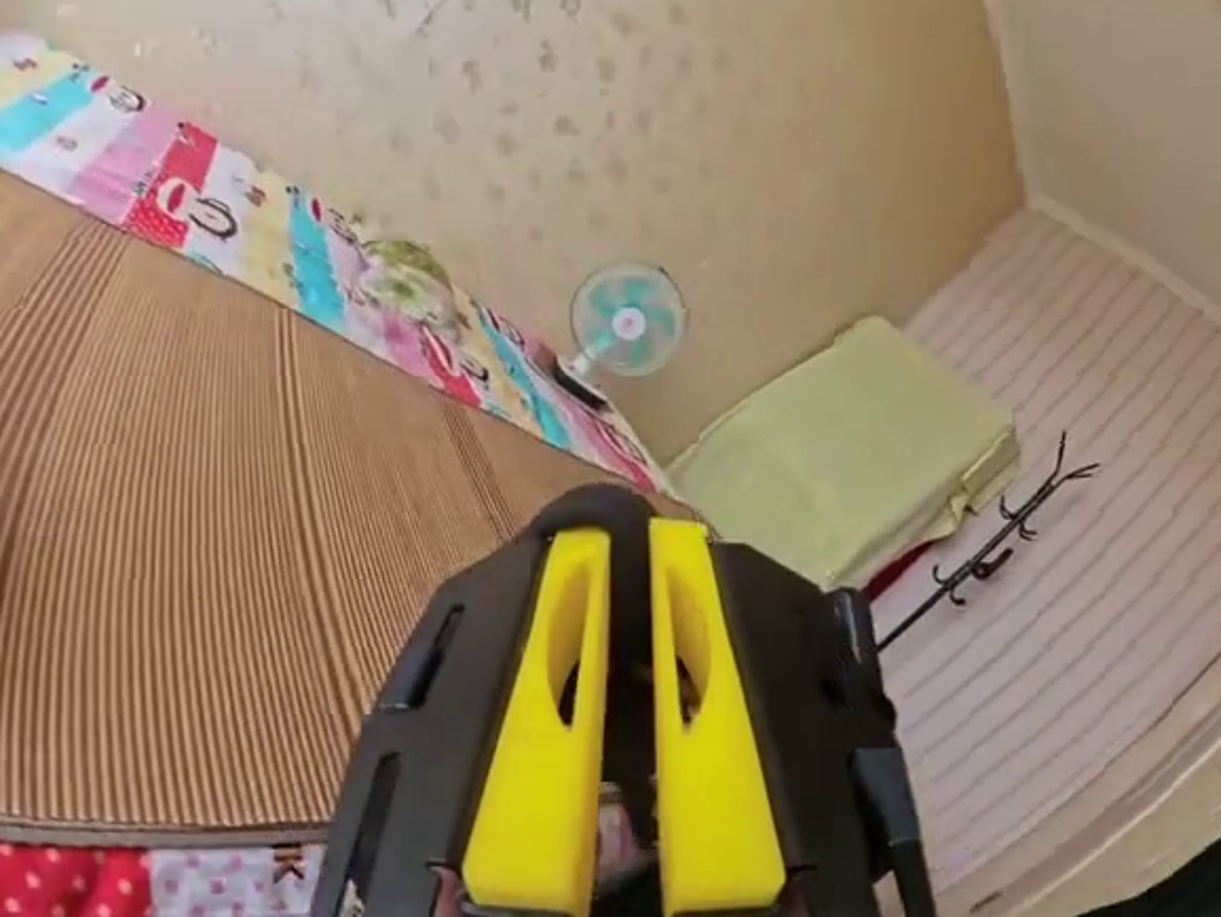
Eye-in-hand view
How much is the width of the fan at (628, 317)? Round it. -> 38 centimetres
